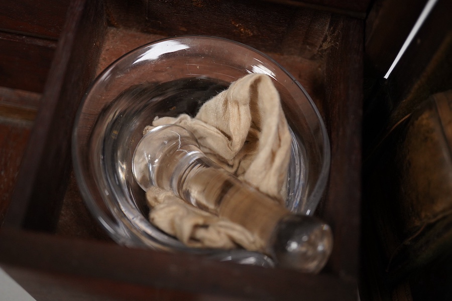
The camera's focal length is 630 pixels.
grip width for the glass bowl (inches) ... 3.1
